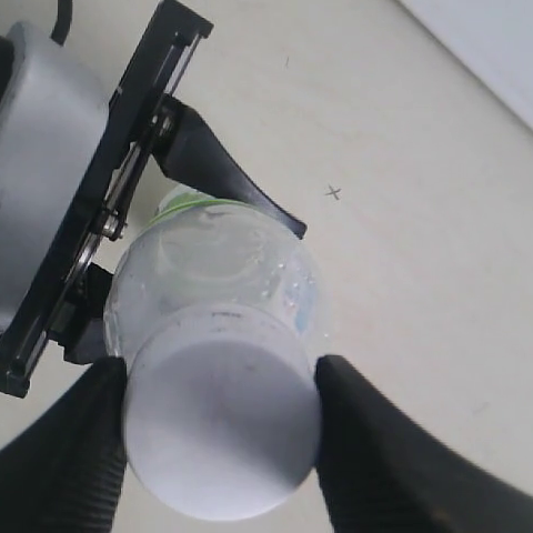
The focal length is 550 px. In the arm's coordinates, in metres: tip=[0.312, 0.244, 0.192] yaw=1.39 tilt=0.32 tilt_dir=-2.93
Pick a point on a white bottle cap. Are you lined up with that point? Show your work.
White bottle cap: pixel (223, 408)
Going straight down, the gripper lands at: (223, 398)
Offset right in the image ≈ 0.001 m
Offset up in the image ≈ 0.003 m
Image right, in the arm's axes = (cos(yaw), sin(yaw)) = (cos(1.39), sin(1.39)) = (0.180, 0.984)
Image up, in the arm's axes = (-sin(yaw), cos(yaw)) = (-0.984, 0.180)
Move = offset right · image right + offset up · image up = 0.001 · (0.180, 0.984) + 0.003 · (-0.984, 0.180) = (-0.003, 0.002) m
Goal = tip + move = (0.312, 0.244) + (-0.003, 0.002) = (0.309, 0.246) m
Length of the move = √((-0.003)² + 0.002²) = 0.004 m
Lined up (within 0.02 m)? 0.004 < 0.02, so yes
